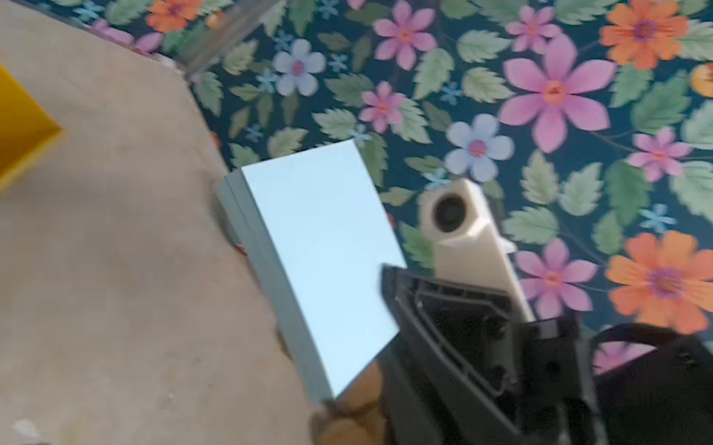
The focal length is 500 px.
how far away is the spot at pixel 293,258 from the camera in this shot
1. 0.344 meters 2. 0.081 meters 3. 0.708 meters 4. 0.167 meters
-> 4. 0.167 meters
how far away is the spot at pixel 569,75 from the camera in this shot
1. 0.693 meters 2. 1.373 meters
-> 1. 0.693 meters
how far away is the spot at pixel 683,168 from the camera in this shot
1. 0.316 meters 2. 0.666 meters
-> 2. 0.666 meters
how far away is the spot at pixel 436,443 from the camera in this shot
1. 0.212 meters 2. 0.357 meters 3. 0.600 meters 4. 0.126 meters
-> 1. 0.212 meters
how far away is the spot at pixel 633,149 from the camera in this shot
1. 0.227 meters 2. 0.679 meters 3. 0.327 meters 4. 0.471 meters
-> 2. 0.679 meters
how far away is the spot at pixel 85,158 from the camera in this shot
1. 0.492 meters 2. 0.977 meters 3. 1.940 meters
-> 1. 0.492 meters
